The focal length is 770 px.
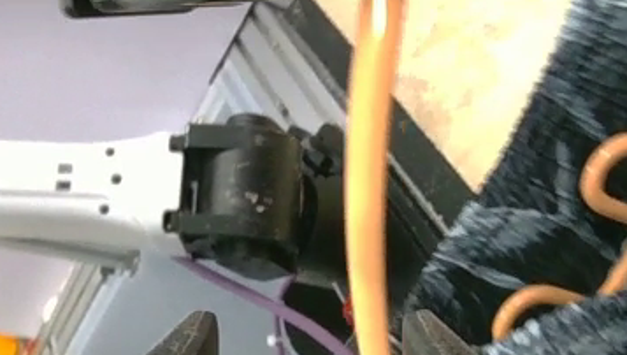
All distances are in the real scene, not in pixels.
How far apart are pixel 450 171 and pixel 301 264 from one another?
0.113 m

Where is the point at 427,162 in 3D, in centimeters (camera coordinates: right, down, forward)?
(7.6, -0.9, 51.1)

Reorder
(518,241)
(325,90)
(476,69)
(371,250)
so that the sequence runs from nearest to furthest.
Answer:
1. (371,250)
2. (518,241)
3. (476,69)
4. (325,90)

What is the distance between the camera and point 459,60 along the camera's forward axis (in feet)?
1.670

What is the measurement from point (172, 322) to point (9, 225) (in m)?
0.307

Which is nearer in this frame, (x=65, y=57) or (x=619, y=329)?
(x=619, y=329)

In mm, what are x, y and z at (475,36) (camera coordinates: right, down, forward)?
(105, -90, 503)

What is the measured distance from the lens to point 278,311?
56.9 cm

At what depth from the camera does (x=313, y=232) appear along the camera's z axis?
18.73 inches

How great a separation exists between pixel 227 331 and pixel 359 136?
0.504 metres

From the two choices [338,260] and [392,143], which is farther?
[392,143]

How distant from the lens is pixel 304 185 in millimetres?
487

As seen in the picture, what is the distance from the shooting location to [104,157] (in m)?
0.442

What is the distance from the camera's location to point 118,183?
1.434 ft

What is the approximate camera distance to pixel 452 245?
234 millimetres

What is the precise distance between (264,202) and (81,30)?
343 millimetres

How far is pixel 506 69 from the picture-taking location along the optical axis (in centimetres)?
47.5

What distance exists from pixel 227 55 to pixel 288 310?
0.305 meters

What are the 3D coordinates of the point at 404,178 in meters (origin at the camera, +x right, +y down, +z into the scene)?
(0.062, 0.001, 0.523)

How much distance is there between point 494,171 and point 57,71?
0.562 meters

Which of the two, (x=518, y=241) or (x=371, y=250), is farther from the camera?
(x=518, y=241)

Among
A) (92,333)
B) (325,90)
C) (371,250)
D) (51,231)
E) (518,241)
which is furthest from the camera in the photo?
(92,333)

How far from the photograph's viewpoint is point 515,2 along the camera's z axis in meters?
0.481
